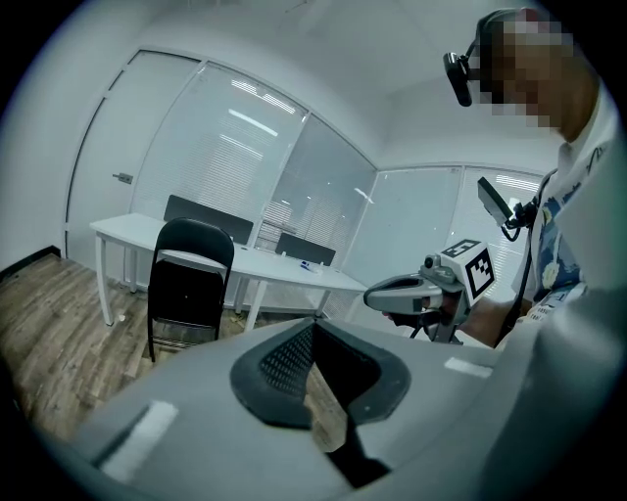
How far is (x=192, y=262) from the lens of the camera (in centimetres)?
70.3

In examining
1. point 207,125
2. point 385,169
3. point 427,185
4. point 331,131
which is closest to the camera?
point 207,125

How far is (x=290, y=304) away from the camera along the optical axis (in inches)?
75.31

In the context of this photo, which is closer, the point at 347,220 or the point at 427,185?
the point at 427,185

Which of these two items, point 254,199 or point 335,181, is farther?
point 335,181

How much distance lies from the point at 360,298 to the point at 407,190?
4.727 ft

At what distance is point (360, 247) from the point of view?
1938mm

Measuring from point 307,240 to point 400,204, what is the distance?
1212 mm

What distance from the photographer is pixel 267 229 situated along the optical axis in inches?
57.36

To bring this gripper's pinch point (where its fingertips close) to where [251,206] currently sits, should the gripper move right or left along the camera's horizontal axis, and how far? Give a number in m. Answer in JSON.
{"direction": "left", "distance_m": 0.588}

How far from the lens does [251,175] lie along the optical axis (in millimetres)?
1251

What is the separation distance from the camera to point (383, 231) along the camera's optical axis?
1710 mm

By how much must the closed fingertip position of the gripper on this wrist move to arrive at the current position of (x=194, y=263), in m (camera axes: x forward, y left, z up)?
(0.600, 0.677, -0.037)

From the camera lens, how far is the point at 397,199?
1.637 metres

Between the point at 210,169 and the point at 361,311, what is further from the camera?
the point at 361,311

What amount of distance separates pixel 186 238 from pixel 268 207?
2.822 ft

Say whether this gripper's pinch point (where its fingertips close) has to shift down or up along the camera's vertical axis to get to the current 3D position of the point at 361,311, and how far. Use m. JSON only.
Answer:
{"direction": "down", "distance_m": 0.717}

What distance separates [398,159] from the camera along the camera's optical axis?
1.713 metres

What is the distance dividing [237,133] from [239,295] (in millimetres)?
1607

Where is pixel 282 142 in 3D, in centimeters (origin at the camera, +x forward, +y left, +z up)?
(129.6, 29.8, 107.2)

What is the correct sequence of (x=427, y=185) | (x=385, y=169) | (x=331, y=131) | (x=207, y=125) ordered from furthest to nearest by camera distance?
(x=385, y=169), (x=331, y=131), (x=427, y=185), (x=207, y=125)

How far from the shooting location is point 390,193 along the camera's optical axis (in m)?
1.729

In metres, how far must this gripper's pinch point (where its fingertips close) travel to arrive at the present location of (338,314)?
2.033

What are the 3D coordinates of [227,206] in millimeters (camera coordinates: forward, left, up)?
(1220, 769, 375)

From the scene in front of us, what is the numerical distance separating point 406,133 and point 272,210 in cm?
223.2

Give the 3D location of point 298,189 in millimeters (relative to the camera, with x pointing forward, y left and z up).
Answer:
(1511, 147, 627)

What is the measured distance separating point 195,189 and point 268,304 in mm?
1493
